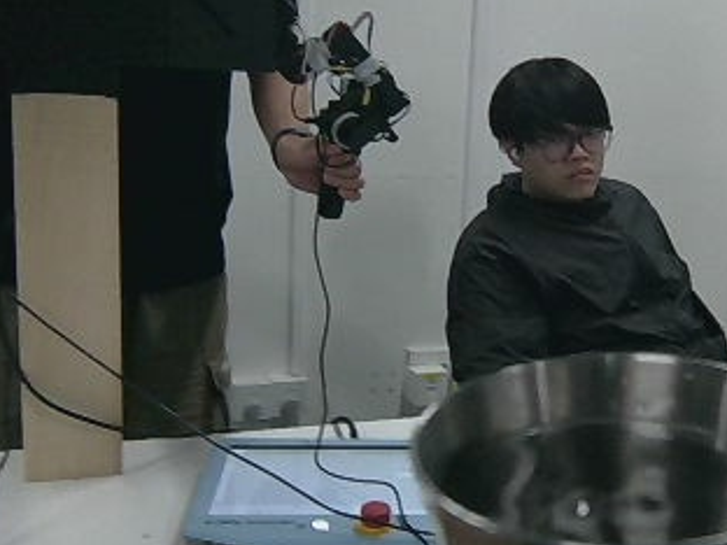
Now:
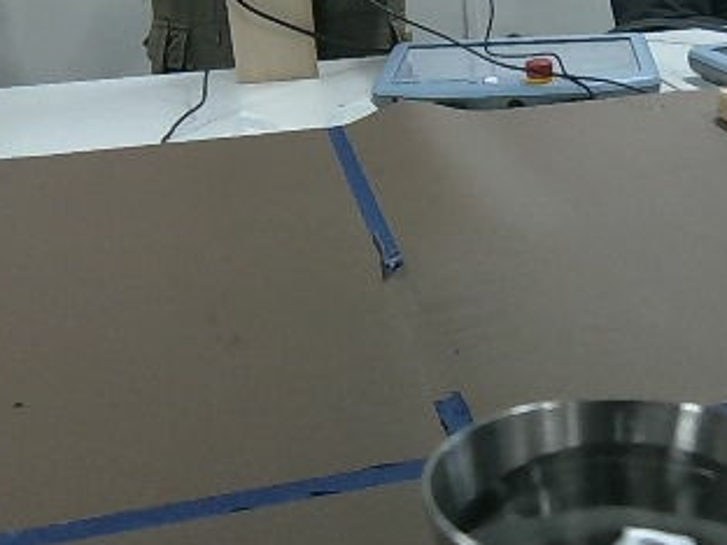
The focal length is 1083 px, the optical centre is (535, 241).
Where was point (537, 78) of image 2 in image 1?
[372, 527]
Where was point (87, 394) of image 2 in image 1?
out of view
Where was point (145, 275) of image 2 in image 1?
out of view
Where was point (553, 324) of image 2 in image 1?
out of view
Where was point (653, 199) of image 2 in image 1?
out of view
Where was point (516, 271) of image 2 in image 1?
out of view
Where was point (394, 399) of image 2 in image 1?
out of view
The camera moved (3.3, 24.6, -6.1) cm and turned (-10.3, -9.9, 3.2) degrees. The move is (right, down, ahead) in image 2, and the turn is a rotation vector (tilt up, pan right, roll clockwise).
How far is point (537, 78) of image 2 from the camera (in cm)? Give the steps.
Match in image 1: (372, 527)
Lens distortion: small
Without the rotation = (372, 527) rotated by (10.3, 9.9, -3.2) degrees = (573, 327)
Parallax in y = 327 − 78 = 249 px
Pixels from centre = 327 − 241 = 86 px
Depth = (focal length × move down − pixels from centre × move ahead) / parallax = (1083 × 24.6 − 86 × (-6.1)) / 249 = (26641.8 − (-524.6)) / 249 = 27166.4 / 249 = 109.1 cm
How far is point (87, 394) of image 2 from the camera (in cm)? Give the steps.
Match in image 1: out of view, so can't triangulate
Depth ≈ 38.4 cm
